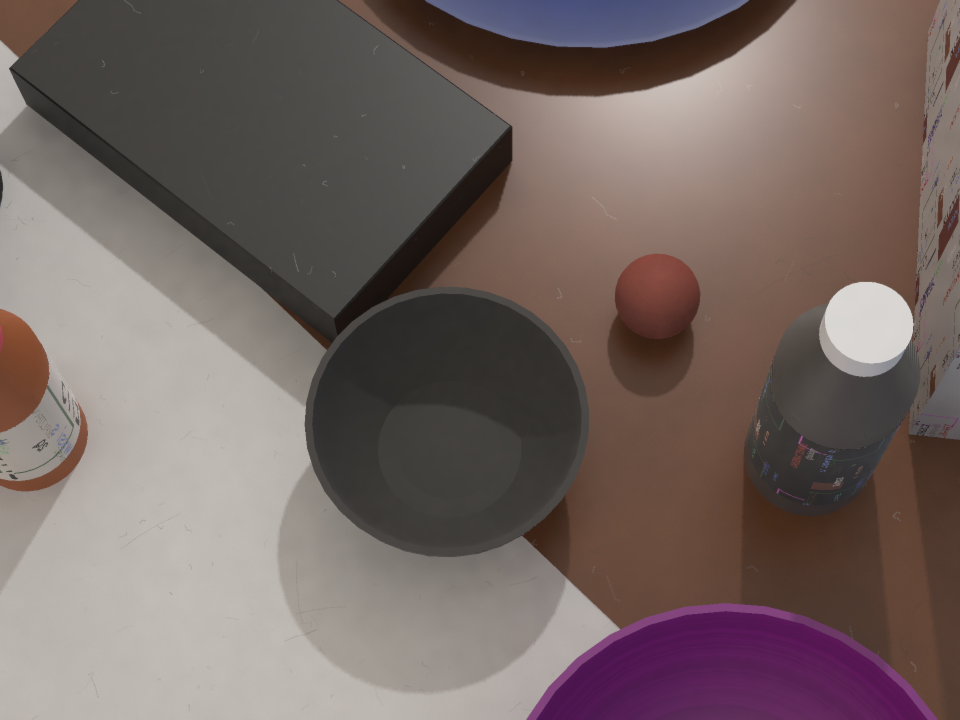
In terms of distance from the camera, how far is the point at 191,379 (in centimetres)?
80.8

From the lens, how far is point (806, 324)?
68.9 cm

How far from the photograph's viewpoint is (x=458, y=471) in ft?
2.581

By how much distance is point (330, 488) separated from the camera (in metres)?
0.744

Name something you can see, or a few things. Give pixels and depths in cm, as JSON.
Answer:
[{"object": "ball", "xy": [657, 296], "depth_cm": 78.1}, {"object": "bottle", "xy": [833, 400], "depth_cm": 67.7}]

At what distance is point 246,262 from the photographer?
2.637ft

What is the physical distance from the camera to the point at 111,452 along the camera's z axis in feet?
2.614

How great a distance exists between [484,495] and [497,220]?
12.5 cm

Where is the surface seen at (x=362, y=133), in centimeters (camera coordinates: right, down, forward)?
(-4.9, -9.5, 80.9)

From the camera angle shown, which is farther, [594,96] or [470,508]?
[594,96]

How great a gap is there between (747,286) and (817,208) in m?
0.048

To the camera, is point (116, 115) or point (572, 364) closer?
point (572, 364)

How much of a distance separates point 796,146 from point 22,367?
348 mm

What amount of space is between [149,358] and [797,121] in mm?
300

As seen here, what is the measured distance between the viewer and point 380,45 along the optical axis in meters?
0.824

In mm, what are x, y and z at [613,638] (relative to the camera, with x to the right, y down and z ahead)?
(49, 102, 709)

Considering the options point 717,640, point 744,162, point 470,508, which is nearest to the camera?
point 717,640

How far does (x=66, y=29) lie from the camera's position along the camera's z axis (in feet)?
2.722
